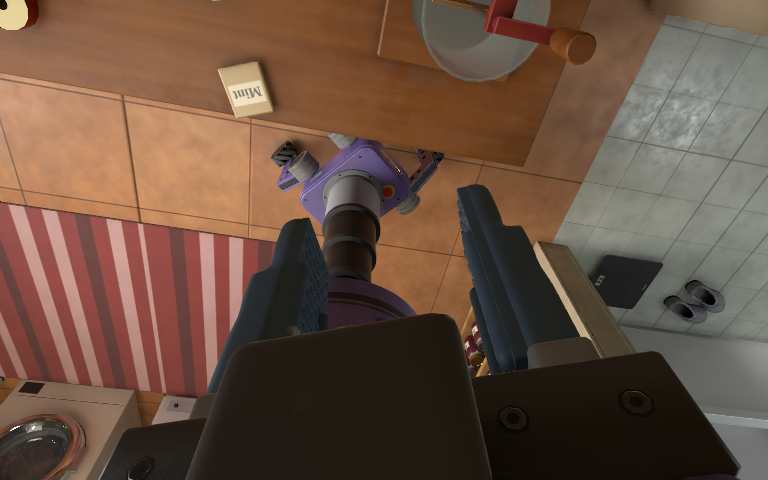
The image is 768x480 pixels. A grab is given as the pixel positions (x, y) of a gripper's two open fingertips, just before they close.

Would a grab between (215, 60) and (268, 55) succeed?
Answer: No

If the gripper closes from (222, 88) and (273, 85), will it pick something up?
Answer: Yes

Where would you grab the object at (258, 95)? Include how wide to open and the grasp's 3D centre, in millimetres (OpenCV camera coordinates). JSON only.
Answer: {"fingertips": [[222, 93], [274, 83]], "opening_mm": 90, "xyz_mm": [-227, -253, 716]}

